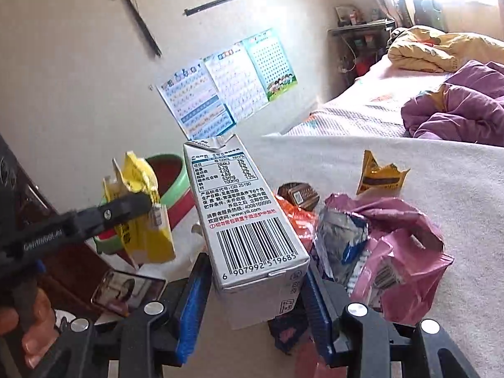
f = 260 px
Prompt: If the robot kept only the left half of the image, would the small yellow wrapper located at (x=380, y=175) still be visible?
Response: no

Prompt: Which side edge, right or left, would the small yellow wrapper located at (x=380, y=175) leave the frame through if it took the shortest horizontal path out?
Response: right

